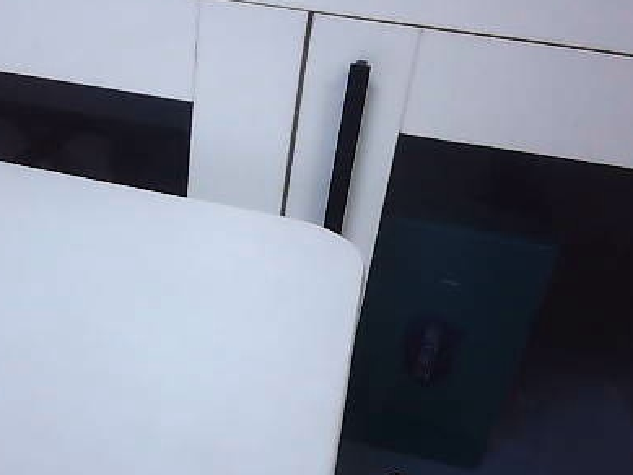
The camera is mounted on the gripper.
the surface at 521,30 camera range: 0.472 meters
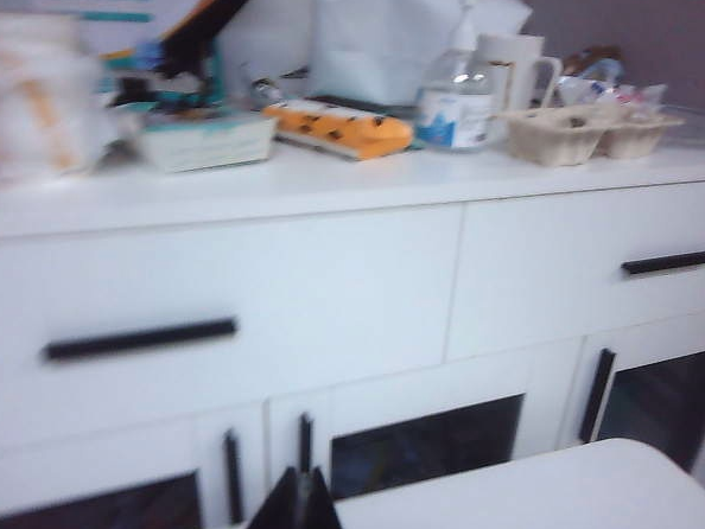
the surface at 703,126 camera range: 0.782 meters
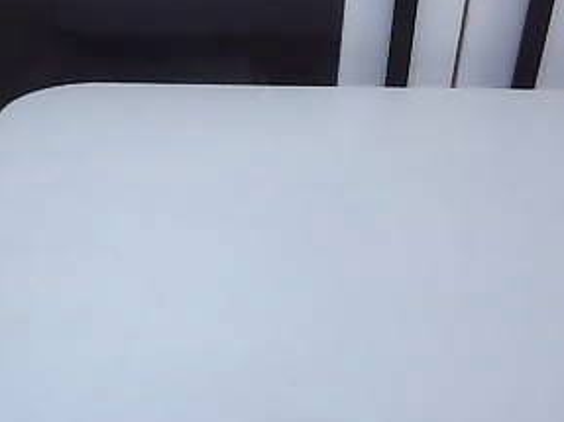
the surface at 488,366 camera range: 0.303 meters
